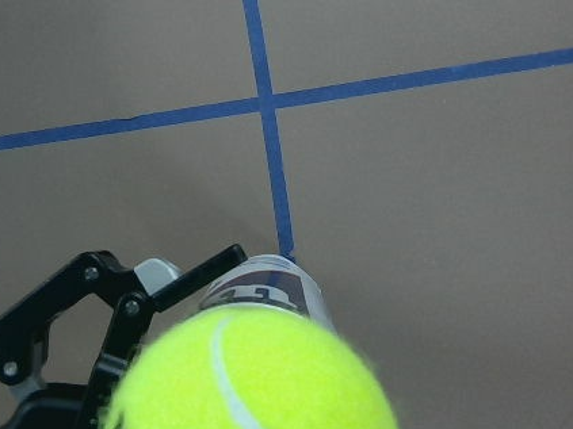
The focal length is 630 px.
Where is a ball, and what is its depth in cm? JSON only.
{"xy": [248, 402], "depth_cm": 11.4}
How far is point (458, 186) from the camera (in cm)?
40.9
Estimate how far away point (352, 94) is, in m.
0.42
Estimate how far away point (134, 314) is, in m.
0.22
